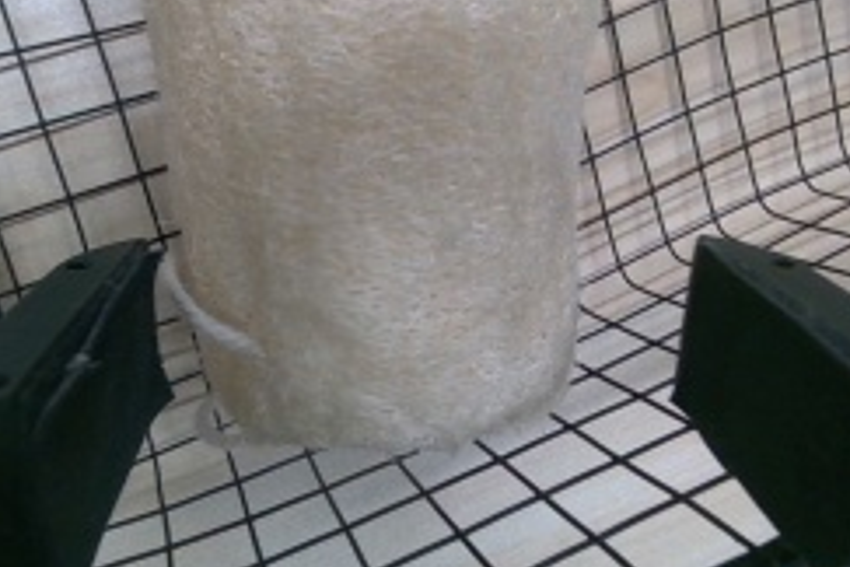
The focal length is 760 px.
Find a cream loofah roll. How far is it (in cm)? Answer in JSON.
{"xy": [365, 134], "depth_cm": 8.4}
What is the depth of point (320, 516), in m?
0.160
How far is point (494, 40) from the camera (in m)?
0.085
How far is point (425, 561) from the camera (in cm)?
16.9
